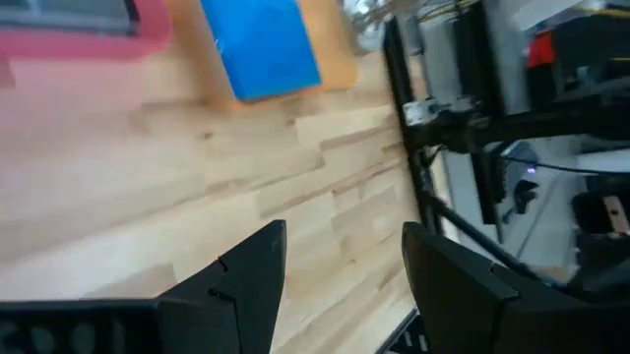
Question: Distance of the pink tray seen at x=25, y=43 from the gripper fingertips? Answer in a sentence.
Answer: The fingertips are 13.5 inches from the pink tray seen at x=25, y=43.

